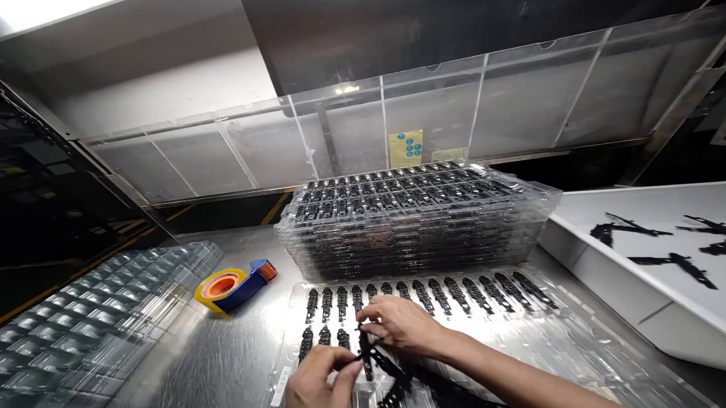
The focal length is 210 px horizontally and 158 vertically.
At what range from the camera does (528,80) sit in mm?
550

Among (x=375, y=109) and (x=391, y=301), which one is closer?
(x=391, y=301)

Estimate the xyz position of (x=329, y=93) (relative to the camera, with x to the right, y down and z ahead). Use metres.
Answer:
(-0.085, -0.343, 0.510)

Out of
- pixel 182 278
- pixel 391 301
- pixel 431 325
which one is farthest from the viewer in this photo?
pixel 182 278

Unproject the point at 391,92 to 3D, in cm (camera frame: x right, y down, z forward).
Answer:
(5.8, -34.2, 52.6)

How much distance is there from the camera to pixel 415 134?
59.6 centimetres

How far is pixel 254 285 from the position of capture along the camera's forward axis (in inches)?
16.49

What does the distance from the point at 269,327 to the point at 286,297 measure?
0.077 m

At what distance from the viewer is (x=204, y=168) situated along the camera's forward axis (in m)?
0.599

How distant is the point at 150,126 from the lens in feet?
1.661

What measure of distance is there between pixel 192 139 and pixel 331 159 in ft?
1.328

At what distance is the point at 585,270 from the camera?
15.77 inches

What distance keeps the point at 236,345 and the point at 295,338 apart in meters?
0.113

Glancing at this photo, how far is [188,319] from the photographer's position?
402mm

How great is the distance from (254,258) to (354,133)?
54.5 cm

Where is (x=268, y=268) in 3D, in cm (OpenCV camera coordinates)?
(-22.8, 20.5, 45.3)

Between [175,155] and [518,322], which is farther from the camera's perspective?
[175,155]

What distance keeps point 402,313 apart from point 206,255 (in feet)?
1.791

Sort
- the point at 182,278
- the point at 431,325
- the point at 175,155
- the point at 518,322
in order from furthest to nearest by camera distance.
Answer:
the point at 175,155
the point at 182,278
the point at 518,322
the point at 431,325

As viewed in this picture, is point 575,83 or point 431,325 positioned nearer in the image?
point 431,325

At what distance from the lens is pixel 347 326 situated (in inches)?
13.48

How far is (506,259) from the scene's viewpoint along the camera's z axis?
0.484 meters

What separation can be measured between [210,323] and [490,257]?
619 mm
